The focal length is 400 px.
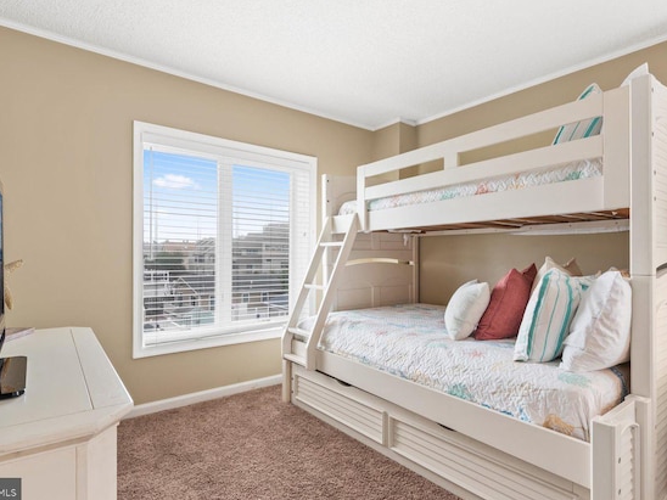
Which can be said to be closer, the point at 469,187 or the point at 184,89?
the point at 469,187

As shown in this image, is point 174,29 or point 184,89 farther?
point 184,89

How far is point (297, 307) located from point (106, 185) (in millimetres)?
1513

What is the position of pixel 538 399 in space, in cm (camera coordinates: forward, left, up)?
(147, -75, -55)

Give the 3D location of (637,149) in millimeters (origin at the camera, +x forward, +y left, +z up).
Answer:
(1480, -1112, 370)

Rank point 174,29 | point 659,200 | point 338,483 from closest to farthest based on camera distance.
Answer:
point 659,200 → point 338,483 → point 174,29

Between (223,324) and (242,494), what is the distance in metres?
1.49

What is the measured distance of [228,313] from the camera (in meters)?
3.15

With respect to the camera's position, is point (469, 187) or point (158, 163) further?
point (158, 163)

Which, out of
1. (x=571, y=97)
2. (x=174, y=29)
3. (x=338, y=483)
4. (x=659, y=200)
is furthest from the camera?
(x=571, y=97)

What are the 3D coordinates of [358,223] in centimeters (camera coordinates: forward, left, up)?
(280, -17, 19)

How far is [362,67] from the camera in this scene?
9.19 feet

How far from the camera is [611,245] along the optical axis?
2.57 metres

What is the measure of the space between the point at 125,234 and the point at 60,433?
213 cm

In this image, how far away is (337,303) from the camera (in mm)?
3100

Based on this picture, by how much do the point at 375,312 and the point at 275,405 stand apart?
99cm

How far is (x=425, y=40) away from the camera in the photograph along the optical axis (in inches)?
97.0

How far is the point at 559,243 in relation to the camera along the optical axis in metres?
2.82

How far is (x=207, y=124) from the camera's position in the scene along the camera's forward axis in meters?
3.02

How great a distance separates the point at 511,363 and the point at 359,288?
5.53 feet

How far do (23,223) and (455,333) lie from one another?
8.28 ft

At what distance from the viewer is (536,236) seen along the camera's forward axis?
9.63 ft

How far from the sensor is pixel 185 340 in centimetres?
292
